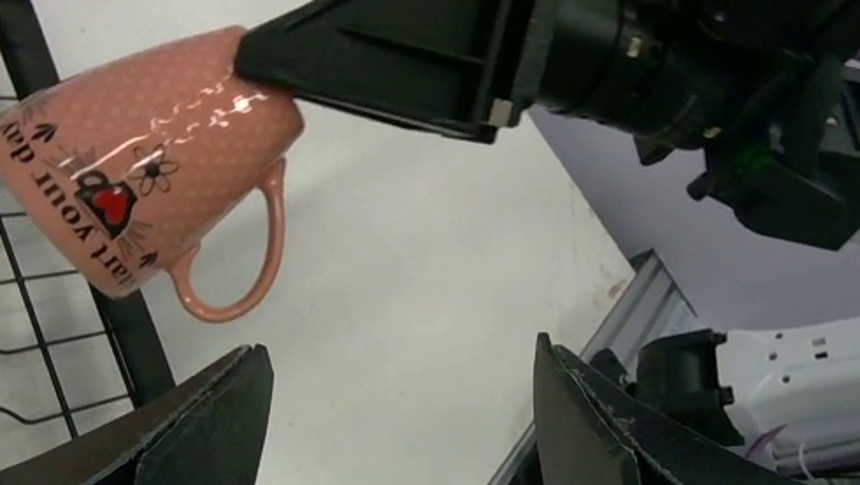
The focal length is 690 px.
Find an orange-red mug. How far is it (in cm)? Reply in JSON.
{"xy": [127, 159], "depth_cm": 20.5}
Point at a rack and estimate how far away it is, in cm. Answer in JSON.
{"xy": [6, 357], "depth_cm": 32.5}
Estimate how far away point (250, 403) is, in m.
0.136
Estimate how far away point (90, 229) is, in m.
0.203
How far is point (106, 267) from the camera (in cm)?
21.1
